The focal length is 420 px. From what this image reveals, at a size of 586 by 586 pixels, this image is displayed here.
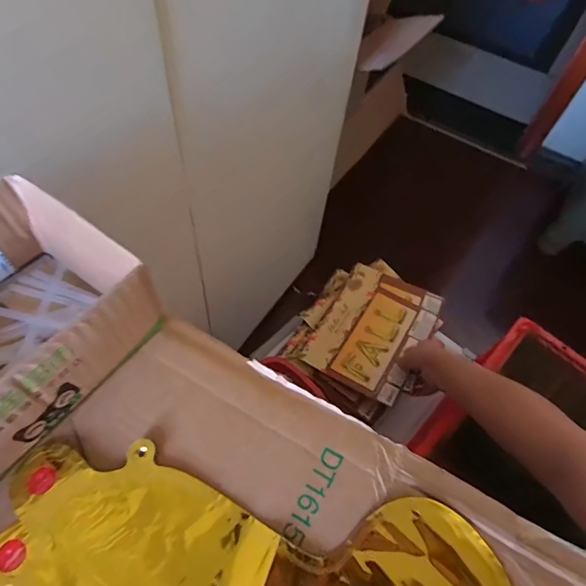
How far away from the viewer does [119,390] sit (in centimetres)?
28.3

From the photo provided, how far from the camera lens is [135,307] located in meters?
0.256

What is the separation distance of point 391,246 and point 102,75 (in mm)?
1329

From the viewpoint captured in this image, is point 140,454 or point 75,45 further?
point 75,45

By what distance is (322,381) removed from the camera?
674 mm

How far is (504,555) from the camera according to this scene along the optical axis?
246 mm

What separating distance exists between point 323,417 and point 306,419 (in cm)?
1.1

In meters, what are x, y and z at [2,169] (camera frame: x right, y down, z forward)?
(-0.401, -0.170, 0.577)

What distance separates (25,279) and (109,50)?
0.484 m

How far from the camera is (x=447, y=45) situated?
6.786 feet

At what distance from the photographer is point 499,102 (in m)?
2.111

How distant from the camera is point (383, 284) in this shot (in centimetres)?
76.8

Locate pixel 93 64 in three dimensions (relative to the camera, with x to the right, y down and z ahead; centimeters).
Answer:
(-29.6, -33.8, 62.7)

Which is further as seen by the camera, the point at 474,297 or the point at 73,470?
the point at 474,297

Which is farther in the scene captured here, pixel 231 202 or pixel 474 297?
pixel 474 297

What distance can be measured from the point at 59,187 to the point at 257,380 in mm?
518

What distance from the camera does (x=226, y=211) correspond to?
721mm

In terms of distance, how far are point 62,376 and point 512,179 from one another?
72.96 inches

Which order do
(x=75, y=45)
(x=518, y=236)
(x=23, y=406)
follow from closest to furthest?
(x=23, y=406) → (x=75, y=45) → (x=518, y=236)

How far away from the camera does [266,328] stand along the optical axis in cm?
120.9

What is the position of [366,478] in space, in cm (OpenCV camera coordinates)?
(4.5, 11.4, 25.9)

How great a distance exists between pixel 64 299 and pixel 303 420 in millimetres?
188

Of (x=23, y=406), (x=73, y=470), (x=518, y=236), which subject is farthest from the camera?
(x=518, y=236)
